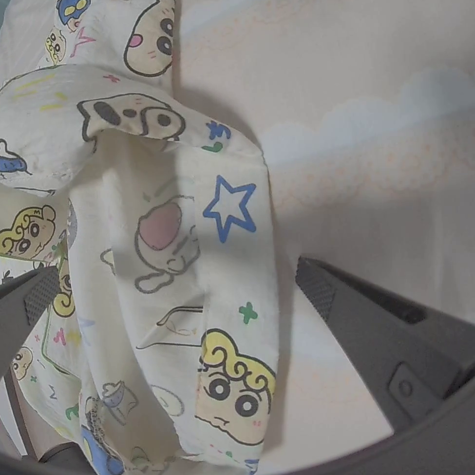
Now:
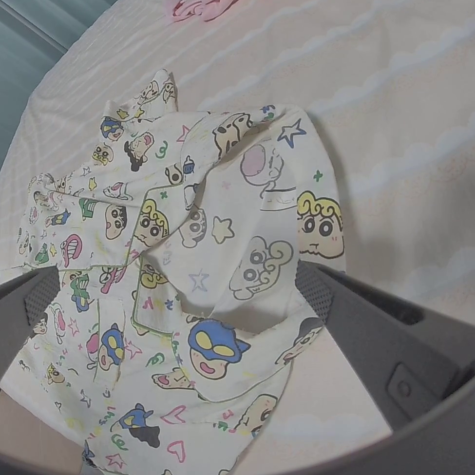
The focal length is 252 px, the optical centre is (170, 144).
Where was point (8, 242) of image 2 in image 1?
out of view
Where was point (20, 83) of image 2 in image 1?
out of view
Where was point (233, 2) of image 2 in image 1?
out of view
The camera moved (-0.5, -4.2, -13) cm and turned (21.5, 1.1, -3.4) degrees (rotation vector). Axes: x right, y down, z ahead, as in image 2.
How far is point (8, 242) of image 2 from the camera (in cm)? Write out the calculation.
Same point in image 1: out of view, so can't triangulate
Depth by eye ~ 56.9 cm
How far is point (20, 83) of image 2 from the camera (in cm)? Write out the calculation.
Same point in image 1: out of view, so can't triangulate
Depth by eye ~ 162.8 cm
